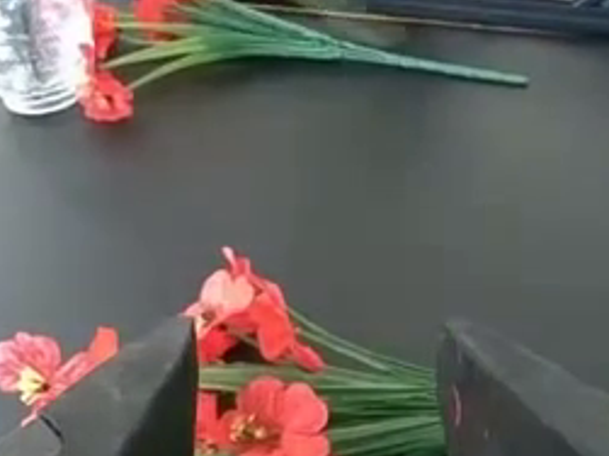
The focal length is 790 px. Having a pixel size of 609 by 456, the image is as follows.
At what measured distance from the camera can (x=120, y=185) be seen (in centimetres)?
42.7

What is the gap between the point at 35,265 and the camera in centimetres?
37.7

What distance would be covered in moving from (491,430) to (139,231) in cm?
32.6

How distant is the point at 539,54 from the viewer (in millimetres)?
520

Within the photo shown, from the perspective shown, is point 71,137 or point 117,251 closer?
point 117,251

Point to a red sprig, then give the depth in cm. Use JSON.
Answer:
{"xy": [251, 432], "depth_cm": 25.8}

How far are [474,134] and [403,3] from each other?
152 millimetres

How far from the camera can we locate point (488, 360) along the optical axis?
9.0 centimetres

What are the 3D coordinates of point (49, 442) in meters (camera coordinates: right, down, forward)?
(-0.022, 0.019, 0.068)

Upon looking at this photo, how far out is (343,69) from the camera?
0.517 m

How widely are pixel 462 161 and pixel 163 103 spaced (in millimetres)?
189

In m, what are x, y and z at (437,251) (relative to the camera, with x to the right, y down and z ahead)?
(0.063, 0.011, 0.378)

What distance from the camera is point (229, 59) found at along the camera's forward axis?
0.532 metres

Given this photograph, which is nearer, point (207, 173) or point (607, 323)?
point (607, 323)

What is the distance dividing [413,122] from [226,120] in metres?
0.111

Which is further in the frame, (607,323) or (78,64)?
(78,64)

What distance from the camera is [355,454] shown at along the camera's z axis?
26.9 centimetres

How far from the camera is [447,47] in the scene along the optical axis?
1.747 feet
